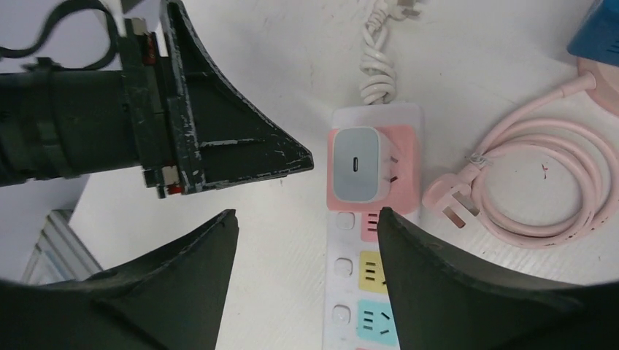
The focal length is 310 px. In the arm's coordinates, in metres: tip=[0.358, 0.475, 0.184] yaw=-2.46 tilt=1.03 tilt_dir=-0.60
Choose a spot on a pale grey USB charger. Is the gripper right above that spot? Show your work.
Pale grey USB charger: at (356, 164)
Where the gripper would land: (348, 211)
Offset right in the image ≈ 0.018 m
Offset up in the image ≈ 0.027 m
Image right, in the arm's axes = (cos(yaw), sin(yaw)) = (cos(-2.46), sin(-2.46)) = (-0.777, -0.630)
Image up, in the arm's axes = (-sin(yaw), cos(yaw)) = (0.630, -0.777)
Move = offset right × image right + offset up × image up = 0.018 × (-0.777, -0.630) + 0.027 × (0.630, -0.777) = (0.003, -0.032) m
New position = tip + move = (0.358, 0.475) + (0.003, -0.032) = (0.361, 0.443) m
Distance to move = √(0.003² + (-0.032)²) = 0.032 m
Lined up (within 0.02 m)? 0.032 ≥ 0.02, so no
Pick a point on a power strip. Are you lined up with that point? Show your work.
Power strip: at (343, 292)
Where the gripper would land: (348, 211)
Offset right in the image ≈ -0.025 m
Offset up in the image ≈ -0.071 m
Image right, in the arm's axes = (cos(yaw), sin(yaw)) = (cos(-2.46), sin(-2.46)) = (-0.777, -0.630)
Image up, in the arm's axes = (-sin(yaw), cos(yaw)) = (0.630, -0.777)
Move = offset right × image right + offset up × image up = -0.025 × (-0.777, -0.630) + (-0.071) × (0.630, -0.777) = (-0.025, 0.071) m
New position = tip + move = (0.358, 0.475) + (-0.025, 0.071) = (0.333, 0.546) m
Distance to move = √((-0.025)² + 0.071²) = 0.075 m
Lined up (within 0.02 m)? 0.075 ≥ 0.02, so no
